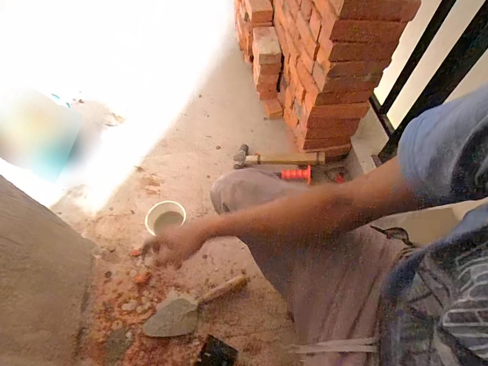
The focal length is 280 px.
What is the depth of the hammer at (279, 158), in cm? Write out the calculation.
Edge pixels: (233, 156), (325, 154)
Physical size across the view ≈ 29.7 cm
Size in the image = sqrt((325 - 233)^2 + (156 - 154)^2) = 92 px
Distance = focal length * physical size / size in the image = 280 * 29.7 / 92 = 90.4 cm
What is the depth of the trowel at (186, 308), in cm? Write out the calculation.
Edge pixels: (144, 333), (248, 278)
Physical size across the view ≈ 30.4 cm
Size in the image = sqrt((248 - 144)^2 + (333 - 278)^2) = 118 px
Distance = focal length * physical size / size in the image = 280 * 30.4 / 118 = 72.1 cm
